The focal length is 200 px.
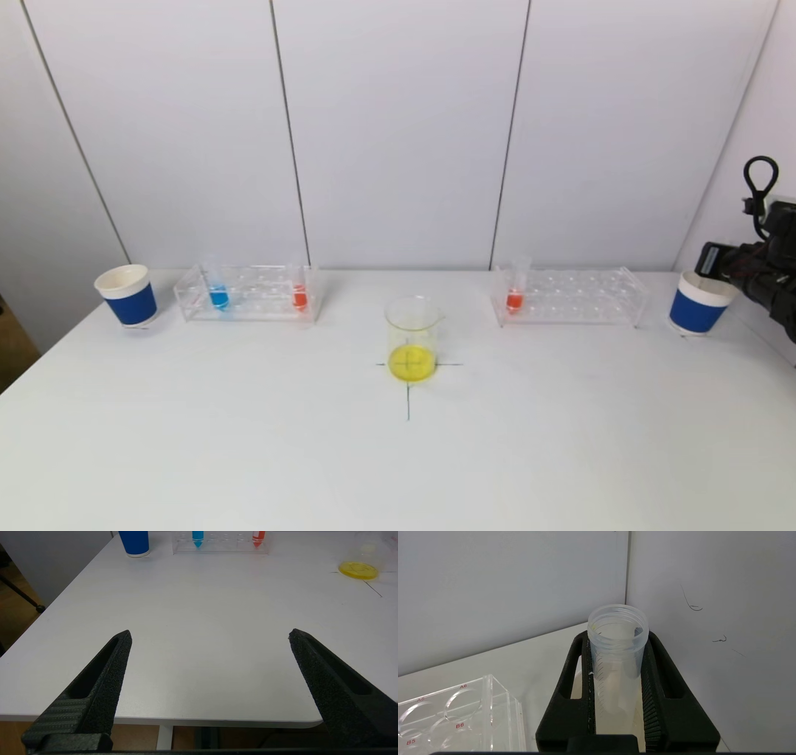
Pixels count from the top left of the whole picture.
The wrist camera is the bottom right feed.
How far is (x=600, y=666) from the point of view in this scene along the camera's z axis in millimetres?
114

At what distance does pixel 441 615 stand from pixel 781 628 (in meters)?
0.330

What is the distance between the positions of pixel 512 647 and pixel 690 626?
0.242m

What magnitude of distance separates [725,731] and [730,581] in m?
0.141

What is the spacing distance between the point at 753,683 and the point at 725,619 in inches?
1.99

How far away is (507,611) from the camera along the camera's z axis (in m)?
0.276

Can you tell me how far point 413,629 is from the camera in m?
0.249

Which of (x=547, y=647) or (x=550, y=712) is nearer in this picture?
(x=550, y=712)

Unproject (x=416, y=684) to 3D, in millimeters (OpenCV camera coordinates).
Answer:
(-243, 51, 268)

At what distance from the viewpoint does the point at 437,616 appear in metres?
0.247

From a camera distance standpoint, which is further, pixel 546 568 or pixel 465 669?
pixel 465 669

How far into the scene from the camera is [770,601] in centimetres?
11.7

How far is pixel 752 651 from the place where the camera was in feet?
0.455

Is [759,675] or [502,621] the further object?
[502,621]

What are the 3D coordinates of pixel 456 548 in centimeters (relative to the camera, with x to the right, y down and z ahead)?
(-14.3, -9.7, 20.2)

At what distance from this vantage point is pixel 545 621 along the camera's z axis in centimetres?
31.2

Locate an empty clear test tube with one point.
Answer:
(617, 655)

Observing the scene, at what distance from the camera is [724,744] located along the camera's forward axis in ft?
0.655
